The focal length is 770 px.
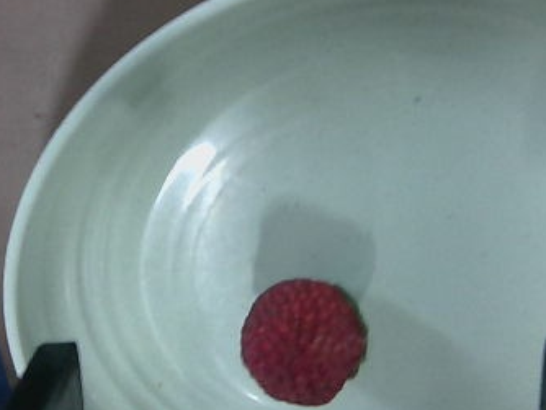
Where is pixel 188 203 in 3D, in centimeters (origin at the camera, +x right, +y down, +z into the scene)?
(-2.1, 0.0, 19.0)

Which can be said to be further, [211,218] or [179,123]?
[211,218]

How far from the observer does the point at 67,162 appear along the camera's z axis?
6.57 inches

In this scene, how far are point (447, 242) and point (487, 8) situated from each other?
0.220ft

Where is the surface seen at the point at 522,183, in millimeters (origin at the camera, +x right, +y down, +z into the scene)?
(62, -5, 192)

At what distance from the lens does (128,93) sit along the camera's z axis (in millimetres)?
159

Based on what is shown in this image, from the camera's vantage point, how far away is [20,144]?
0.19 metres

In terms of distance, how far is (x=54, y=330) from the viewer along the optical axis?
0.646ft

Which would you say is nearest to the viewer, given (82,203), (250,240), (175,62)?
(175,62)

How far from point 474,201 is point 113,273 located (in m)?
0.09

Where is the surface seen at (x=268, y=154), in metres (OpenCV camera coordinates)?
(-0.001, -0.012, 0.184)

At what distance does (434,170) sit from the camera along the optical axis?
0.621ft

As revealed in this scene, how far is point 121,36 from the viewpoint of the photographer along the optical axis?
17.4 cm

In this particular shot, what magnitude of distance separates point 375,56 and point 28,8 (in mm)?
79

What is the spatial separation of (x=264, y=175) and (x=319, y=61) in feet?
0.11

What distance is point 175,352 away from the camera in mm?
219

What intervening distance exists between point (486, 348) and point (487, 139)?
6.9cm

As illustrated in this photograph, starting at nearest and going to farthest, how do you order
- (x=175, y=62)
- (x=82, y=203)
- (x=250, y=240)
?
1. (x=175, y=62)
2. (x=82, y=203)
3. (x=250, y=240)

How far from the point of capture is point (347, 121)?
7.10 inches

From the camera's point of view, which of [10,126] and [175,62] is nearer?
[175,62]

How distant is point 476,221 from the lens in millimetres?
199

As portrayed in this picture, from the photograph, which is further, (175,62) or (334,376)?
(334,376)

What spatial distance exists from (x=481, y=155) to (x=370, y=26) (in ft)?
0.15
